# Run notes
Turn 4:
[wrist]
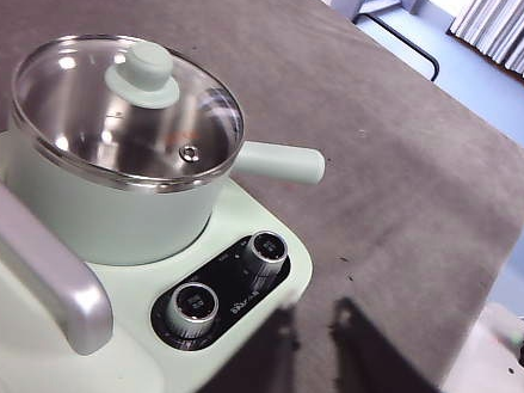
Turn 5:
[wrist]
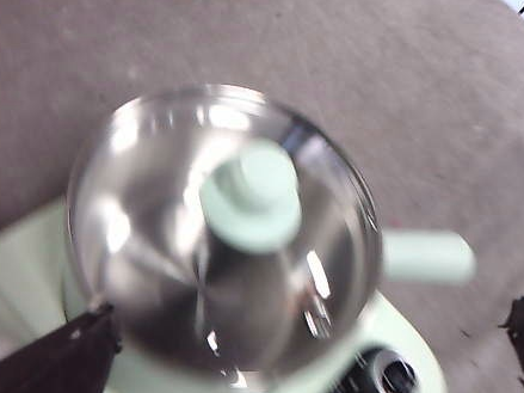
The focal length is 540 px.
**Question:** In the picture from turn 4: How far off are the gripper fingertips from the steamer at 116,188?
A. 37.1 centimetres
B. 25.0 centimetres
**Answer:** B

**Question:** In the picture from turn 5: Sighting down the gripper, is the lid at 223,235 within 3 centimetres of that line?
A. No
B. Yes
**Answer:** A

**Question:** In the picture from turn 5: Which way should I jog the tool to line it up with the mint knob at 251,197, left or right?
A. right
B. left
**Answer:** B

